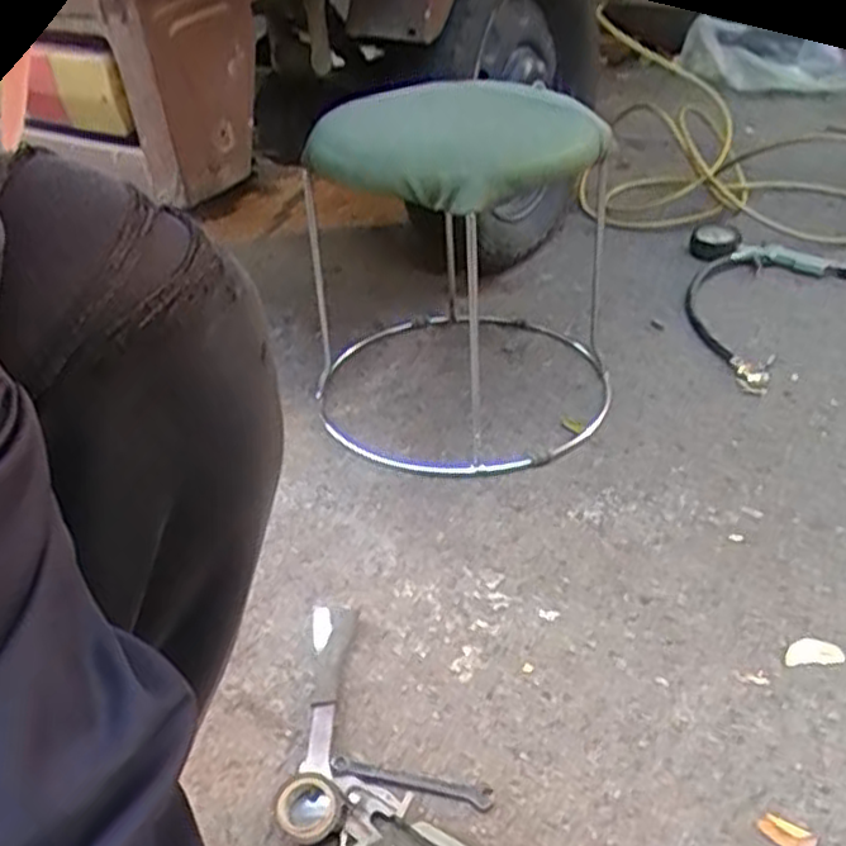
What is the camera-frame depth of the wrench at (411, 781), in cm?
63.0
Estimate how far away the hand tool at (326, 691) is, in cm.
69.6
